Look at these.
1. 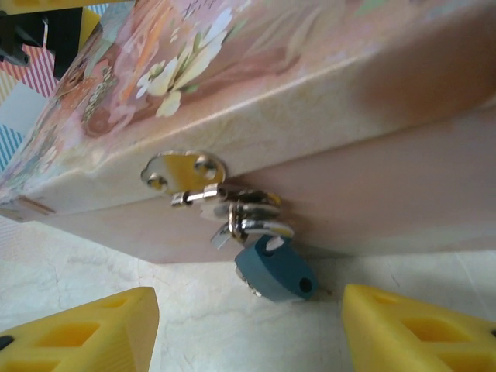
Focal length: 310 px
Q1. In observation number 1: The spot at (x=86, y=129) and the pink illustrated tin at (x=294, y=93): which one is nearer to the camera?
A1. the pink illustrated tin at (x=294, y=93)

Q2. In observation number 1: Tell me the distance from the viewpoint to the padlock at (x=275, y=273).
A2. 3.7 inches

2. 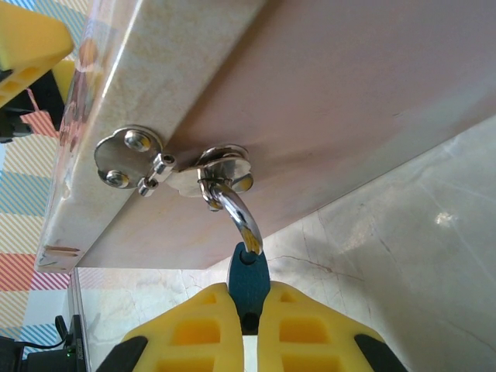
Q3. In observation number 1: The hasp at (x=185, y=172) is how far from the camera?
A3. 2.8 inches

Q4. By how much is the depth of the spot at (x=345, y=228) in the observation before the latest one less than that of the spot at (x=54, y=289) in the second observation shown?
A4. 24.1 inches

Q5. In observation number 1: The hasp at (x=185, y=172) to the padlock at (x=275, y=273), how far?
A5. 1.7 inches

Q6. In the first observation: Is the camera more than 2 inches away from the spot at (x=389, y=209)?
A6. yes

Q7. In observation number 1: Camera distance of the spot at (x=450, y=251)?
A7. 3.7 inches

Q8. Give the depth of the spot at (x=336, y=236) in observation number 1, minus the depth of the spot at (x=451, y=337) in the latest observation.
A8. 0.9 inches

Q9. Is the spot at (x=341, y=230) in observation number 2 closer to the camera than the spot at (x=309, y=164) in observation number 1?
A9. no

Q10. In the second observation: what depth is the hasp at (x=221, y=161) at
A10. 2.9 inches

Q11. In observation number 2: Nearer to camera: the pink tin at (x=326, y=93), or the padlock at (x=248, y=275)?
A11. the pink tin

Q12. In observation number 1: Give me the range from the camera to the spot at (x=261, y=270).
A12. 3.7 inches

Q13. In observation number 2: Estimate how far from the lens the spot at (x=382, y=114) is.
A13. 2.8 inches

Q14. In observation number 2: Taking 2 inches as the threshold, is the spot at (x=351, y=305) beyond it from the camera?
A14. yes

